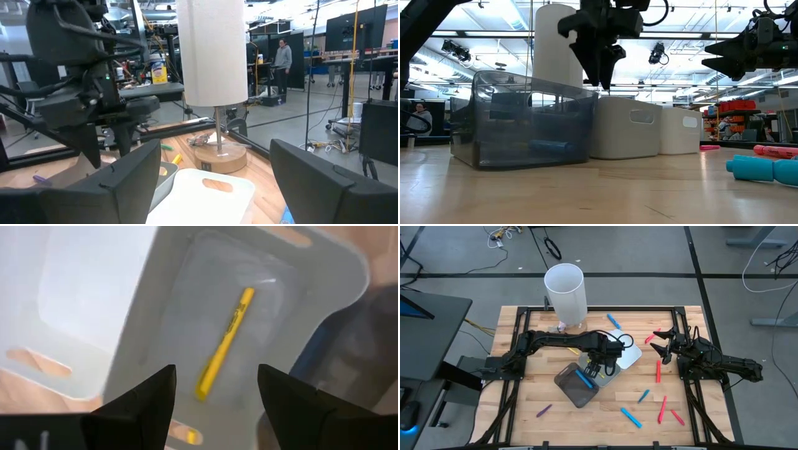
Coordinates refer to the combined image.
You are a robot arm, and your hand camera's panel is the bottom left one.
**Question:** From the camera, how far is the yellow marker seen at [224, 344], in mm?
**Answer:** About 218 mm.

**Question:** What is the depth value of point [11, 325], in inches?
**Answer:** Estimated at 7.8 in.

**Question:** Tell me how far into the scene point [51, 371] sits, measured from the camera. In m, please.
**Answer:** About 0.191 m from the camera.

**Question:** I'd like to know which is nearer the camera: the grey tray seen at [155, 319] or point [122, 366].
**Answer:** point [122, 366]

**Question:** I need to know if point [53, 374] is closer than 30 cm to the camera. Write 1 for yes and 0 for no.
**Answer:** 1

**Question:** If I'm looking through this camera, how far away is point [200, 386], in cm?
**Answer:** The camera is 23.4 cm from point [200, 386].

